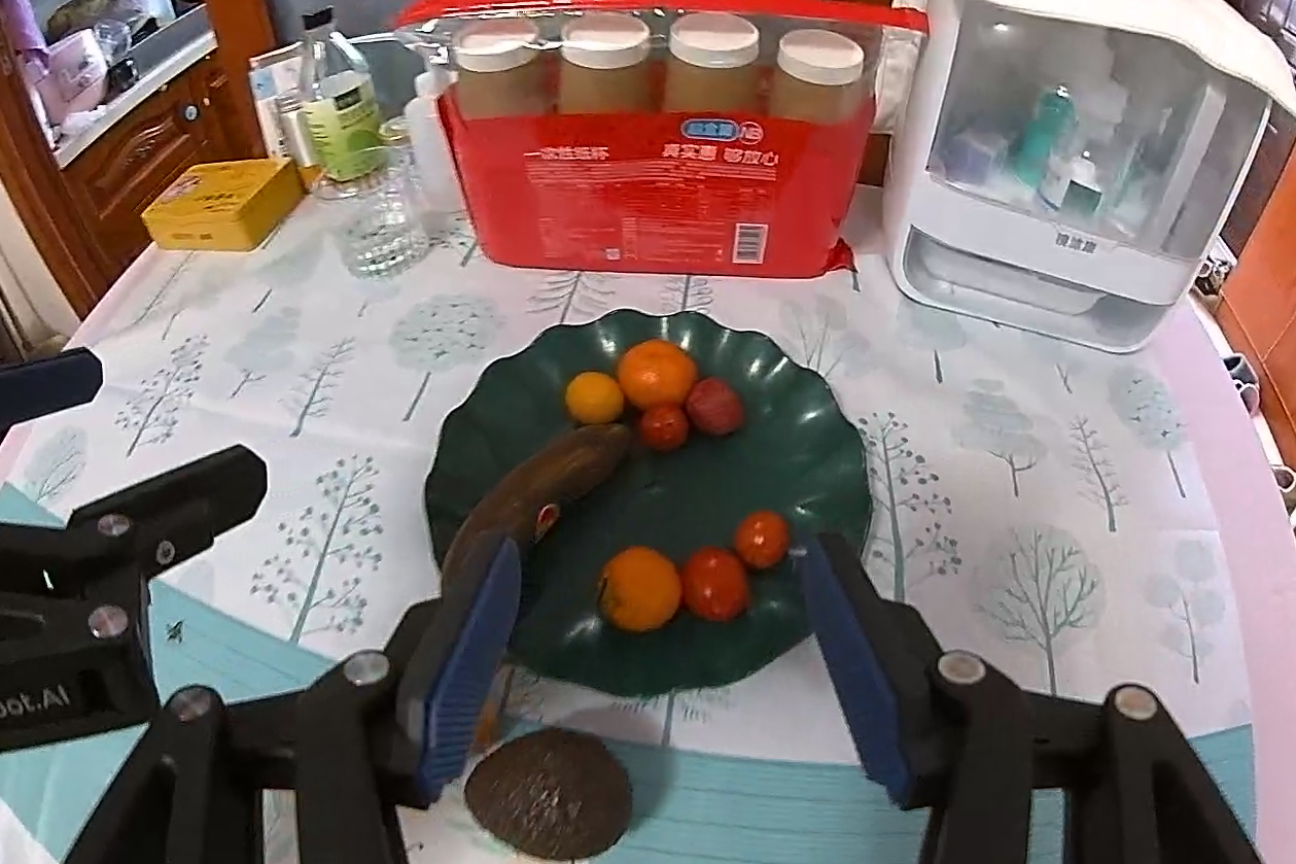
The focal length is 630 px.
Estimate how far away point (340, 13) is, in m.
0.53
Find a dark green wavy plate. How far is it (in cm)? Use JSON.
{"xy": [793, 459], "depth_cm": 35.5}
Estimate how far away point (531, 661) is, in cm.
26.8
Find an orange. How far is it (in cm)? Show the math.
Pixel: (638, 594)
Edges: (598, 589), (681, 589)
Size in pixels = 681 - 598 = 83 px
Real size: about 3.9 cm
Depth = focal length * real size / size in pixels = 630 * 3.9 / 83 = 29.6 cm
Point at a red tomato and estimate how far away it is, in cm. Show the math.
Pixel: (712, 575)
Edges: (681, 583), (747, 583)
Size in pixels = 747 - 681 = 66 px
Real size: about 3.2 cm
Depth = focal length * real size / size in pixels = 630 * 3.2 / 66 = 30.5 cm
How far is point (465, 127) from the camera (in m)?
0.37
